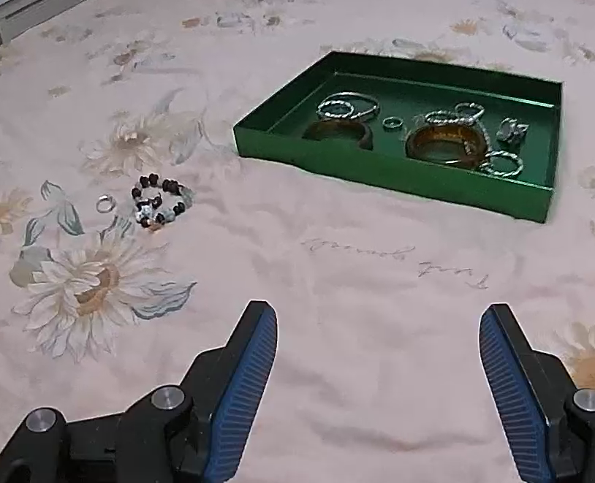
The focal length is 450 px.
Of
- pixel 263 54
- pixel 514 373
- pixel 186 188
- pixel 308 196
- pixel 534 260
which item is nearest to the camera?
pixel 514 373

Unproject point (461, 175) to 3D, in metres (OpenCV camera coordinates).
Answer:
(0.127, -0.050, 0.331)

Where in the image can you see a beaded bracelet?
(161, 199)

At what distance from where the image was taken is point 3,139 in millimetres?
576

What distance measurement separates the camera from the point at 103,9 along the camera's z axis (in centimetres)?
116.5

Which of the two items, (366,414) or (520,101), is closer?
(366,414)

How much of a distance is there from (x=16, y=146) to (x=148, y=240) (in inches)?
13.89

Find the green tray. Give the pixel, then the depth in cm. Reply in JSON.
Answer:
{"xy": [522, 199], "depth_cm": 31.5}

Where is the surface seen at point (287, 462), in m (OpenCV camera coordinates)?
(-0.010, 0.121, 0.227)

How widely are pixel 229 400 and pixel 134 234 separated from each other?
0.324 metres

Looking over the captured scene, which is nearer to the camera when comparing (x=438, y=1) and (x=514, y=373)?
(x=514, y=373)

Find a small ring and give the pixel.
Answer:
(104, 202)

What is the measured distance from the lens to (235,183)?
1.336ft

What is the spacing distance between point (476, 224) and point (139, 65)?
0.628 meters

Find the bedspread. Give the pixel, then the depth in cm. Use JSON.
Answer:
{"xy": [405, 280], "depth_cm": 30.3}

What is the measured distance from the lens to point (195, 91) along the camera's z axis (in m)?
0.572

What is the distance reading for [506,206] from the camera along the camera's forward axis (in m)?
0.326

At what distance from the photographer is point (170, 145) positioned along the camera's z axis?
1.549ft

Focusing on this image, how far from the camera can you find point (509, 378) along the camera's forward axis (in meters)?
0.083

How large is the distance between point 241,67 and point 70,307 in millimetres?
429

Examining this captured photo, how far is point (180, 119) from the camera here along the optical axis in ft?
1.683
